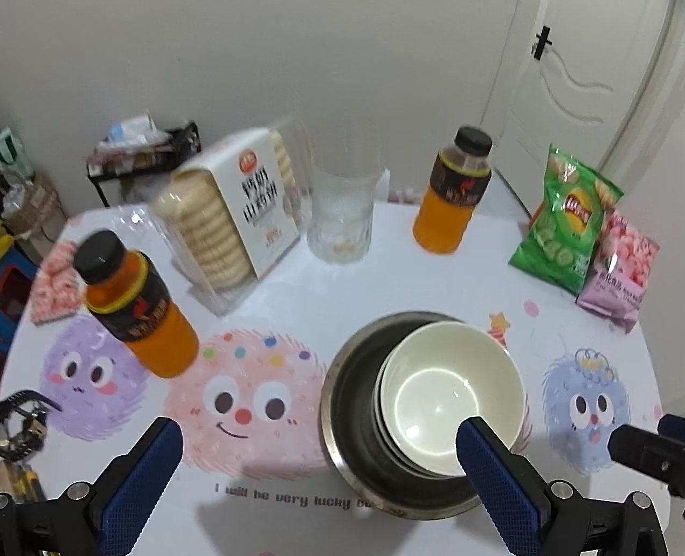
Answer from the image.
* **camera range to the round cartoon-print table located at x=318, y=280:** 38.7 cm.
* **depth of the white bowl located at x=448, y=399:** 26.0 cm.
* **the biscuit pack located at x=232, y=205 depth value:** 30.4 cm.
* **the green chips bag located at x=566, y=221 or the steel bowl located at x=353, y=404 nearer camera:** The steel bowl.
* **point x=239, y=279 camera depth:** 35.7 cm.
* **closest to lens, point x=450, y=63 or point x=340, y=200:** Point x=340, y=200.
